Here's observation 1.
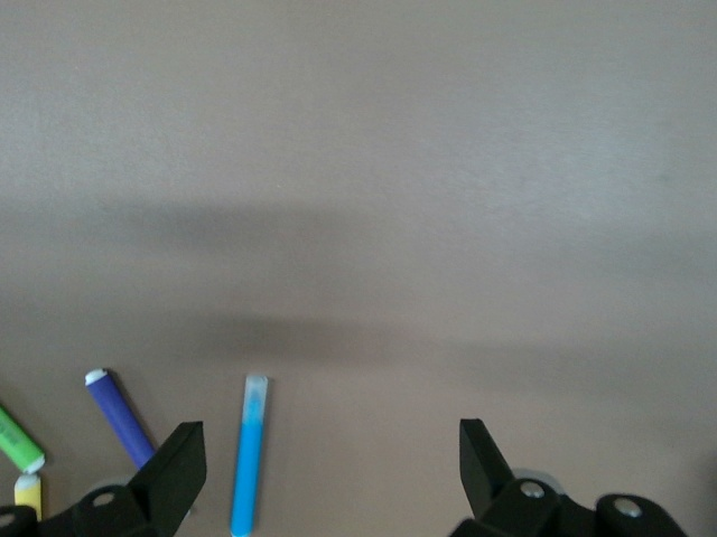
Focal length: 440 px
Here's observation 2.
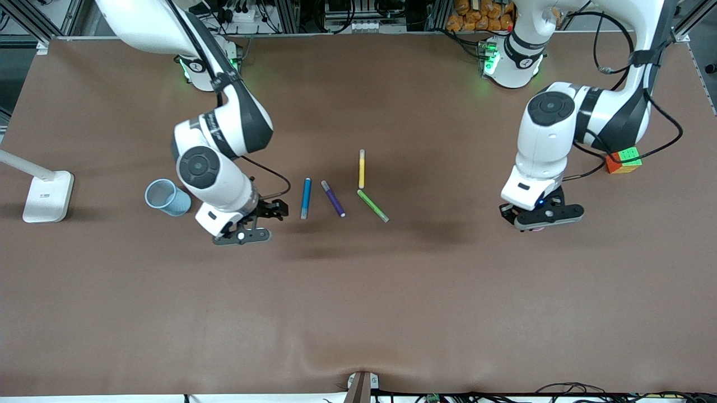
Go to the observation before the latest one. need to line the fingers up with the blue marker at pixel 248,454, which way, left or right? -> Left
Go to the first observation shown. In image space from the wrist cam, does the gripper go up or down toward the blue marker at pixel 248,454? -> Down
